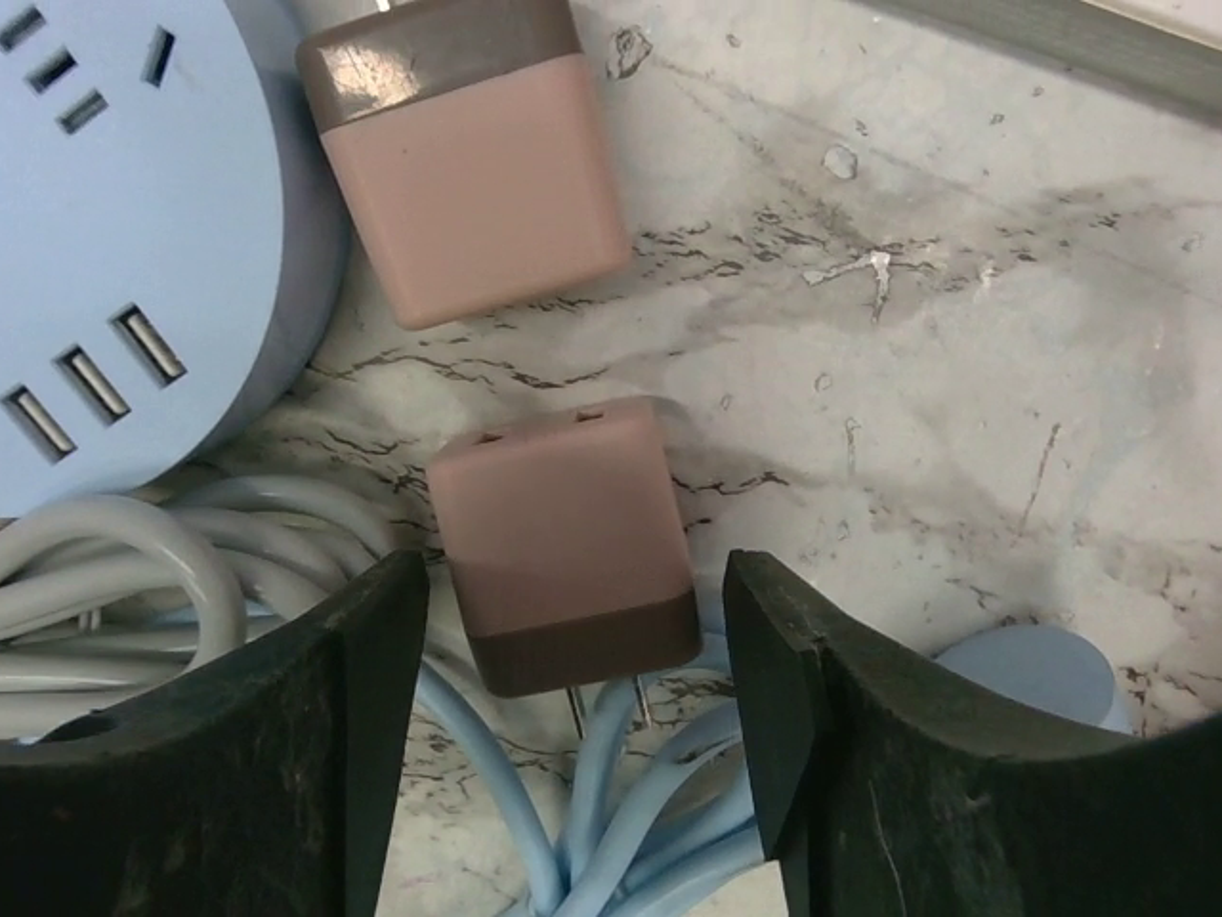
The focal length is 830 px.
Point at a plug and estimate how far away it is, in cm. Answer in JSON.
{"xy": [550, 486], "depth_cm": 13.7}
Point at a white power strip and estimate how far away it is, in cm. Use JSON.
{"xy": [71, 214], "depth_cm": 12.2}
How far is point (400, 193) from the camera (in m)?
0.12
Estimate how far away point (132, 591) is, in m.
0.13
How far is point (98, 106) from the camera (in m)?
0.12
